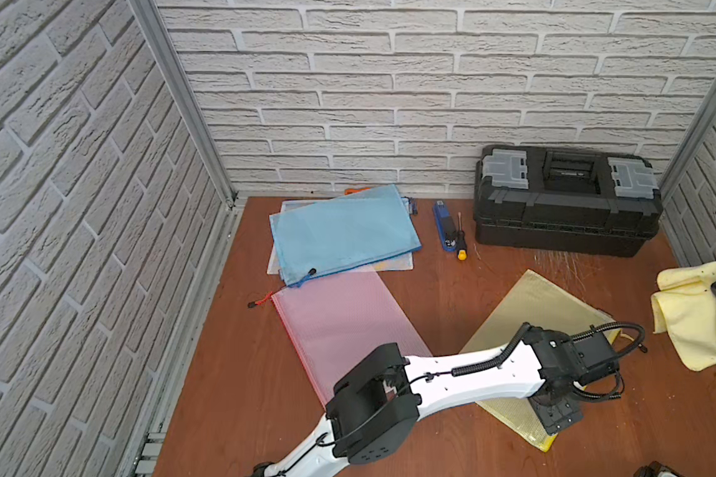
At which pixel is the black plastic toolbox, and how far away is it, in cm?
(576, 201), 99.8 cm
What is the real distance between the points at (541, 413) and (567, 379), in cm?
19.0
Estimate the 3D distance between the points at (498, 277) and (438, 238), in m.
0.182
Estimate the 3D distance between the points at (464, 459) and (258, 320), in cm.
52.0
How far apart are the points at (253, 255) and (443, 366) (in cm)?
72.9
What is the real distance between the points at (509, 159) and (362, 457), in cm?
75.8
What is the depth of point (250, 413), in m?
0.876
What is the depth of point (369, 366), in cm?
52.5
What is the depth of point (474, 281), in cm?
106.2
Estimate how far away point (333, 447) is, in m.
0.543
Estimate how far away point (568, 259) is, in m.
1.105
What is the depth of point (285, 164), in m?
1.192
